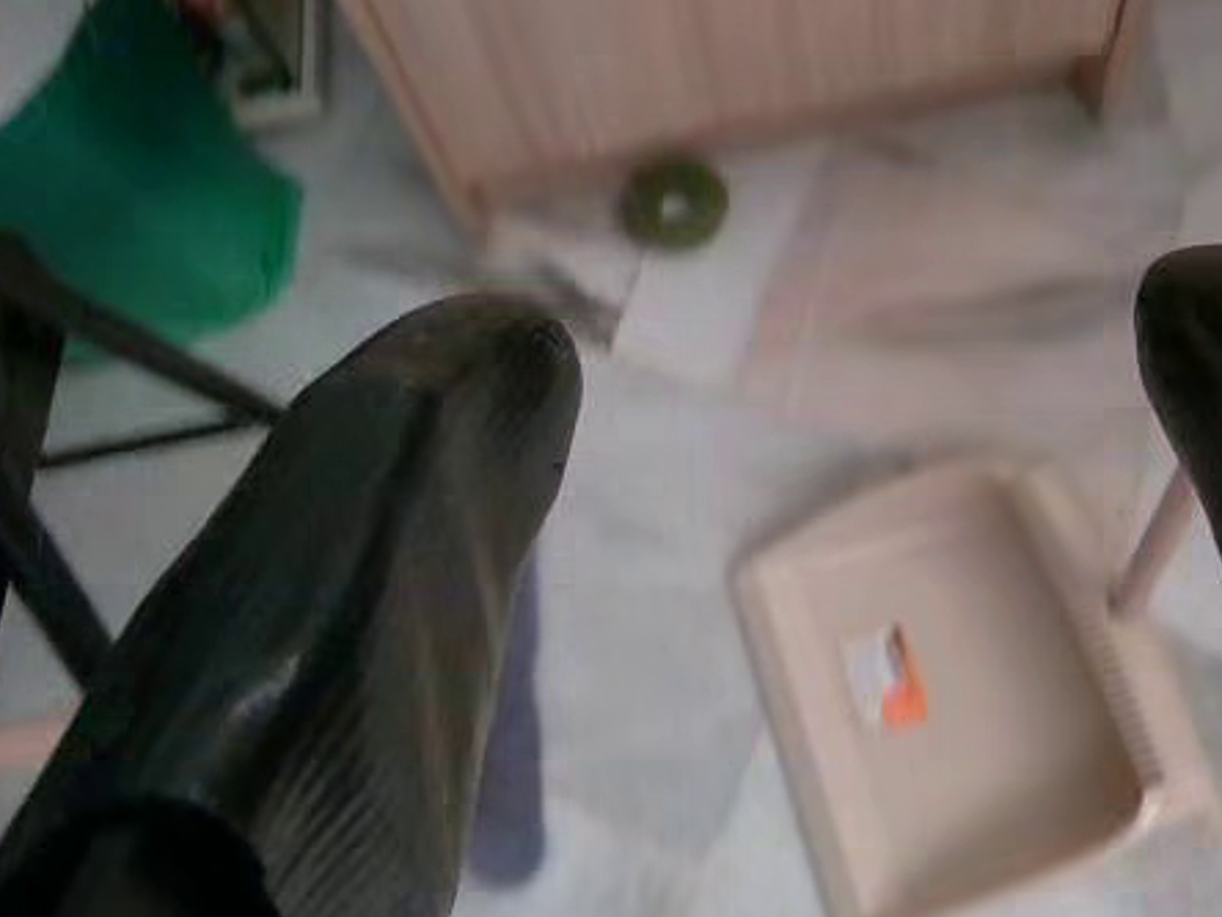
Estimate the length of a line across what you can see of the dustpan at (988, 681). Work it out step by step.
True size ≈ 25.9 cm
Edge pixels: (776, 745), (1156, 632)
Apparent size = √((1156 − 776)² + (745 − 632)²) = 396 px
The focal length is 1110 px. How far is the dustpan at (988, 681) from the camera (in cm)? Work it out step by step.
Depth = focal length × true size ÷ apparent size = 1110 × 25.9 ÷ 396 = 72.6 cm
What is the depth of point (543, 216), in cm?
100.5
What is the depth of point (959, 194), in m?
0.97
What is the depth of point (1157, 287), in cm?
10.0
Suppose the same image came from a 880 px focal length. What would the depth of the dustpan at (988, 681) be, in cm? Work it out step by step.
Depth = focal length × true size ÷ apparent size = 880 × 25.9 ÷ 396 = 57.6 cm
